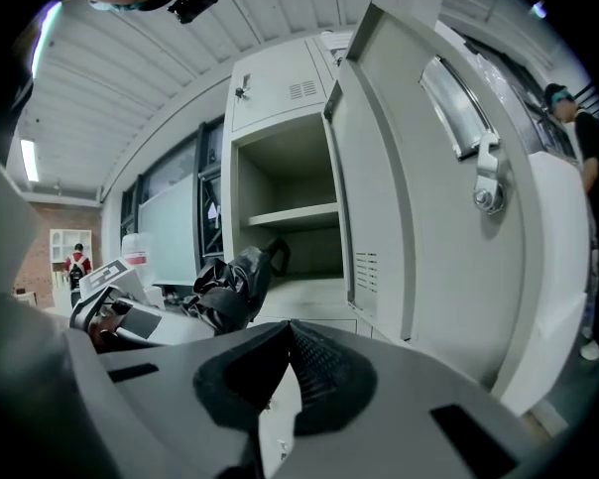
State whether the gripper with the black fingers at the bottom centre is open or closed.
Closed, or nearly so
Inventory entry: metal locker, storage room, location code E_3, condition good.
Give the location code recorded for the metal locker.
The location code recorded for the metal locker is E_3.
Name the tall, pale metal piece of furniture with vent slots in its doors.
It is a metal locker cabinet.
Work out how far pixel (356, 288) is from the camera's viewpoint.
25.8 centimeters.
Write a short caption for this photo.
Gripper facing an open metal locker
